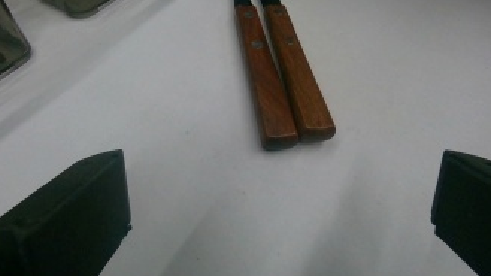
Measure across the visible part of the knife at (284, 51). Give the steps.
Real size ≈ 1.5 cm
Opposite edges: (274, 54), (302, 46)
Size in the image = √((302 − 274)² + (54 − 46)²) = 29 px
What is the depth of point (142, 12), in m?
0.20
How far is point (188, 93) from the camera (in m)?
0.17
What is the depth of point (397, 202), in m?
0.14
